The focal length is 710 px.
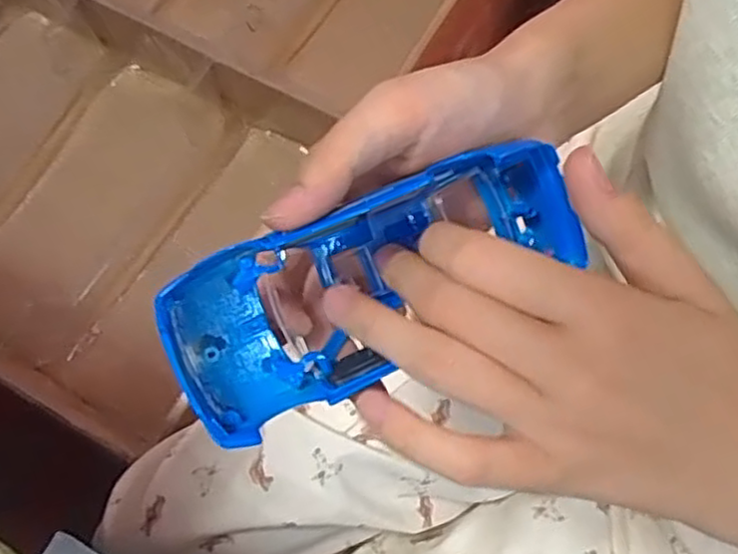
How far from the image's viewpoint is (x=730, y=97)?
0.274 metres

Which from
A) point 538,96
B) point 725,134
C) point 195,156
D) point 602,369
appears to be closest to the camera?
point 602,369

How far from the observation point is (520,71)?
0.227m

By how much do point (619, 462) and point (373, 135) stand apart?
0.113 m

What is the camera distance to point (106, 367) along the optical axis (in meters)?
0.619

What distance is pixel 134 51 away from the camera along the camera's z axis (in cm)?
70.3

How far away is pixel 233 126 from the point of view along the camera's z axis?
26.46 inches

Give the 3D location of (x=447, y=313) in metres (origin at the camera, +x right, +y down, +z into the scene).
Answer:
(0.022, 0.010, 0.195)

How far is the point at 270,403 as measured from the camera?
22.0 cm

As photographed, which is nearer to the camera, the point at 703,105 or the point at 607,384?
the point at 607,384

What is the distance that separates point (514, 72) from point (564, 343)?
9.3cm

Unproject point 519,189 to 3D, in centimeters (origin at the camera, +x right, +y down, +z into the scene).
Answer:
(5.0, -2.9, 23.6)

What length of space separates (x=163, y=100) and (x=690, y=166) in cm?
52.6

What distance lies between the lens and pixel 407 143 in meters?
0.212

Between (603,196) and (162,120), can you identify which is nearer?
(603,196)

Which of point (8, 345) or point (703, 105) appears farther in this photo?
point (8, 345)

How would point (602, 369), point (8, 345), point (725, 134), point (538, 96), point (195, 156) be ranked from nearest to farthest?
1. point (602, 369)
2. point (538, 96)
3. point (725, 134)
4. point (8, 345)
5. point (195, 156)

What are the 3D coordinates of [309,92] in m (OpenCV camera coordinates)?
(-0.051, -0.157, 0.604)

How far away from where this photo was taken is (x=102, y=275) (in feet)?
2.078

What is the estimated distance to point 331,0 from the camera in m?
0.719

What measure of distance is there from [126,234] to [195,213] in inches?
2.54

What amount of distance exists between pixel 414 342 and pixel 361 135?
61 mm

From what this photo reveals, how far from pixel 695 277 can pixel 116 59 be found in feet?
2.161
